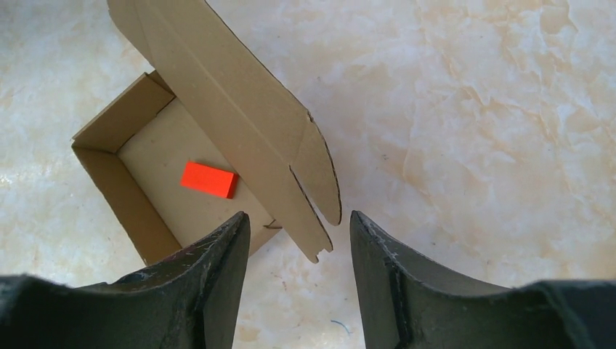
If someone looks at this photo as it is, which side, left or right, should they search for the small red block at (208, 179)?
left
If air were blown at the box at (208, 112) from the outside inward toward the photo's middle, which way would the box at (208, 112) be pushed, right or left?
right
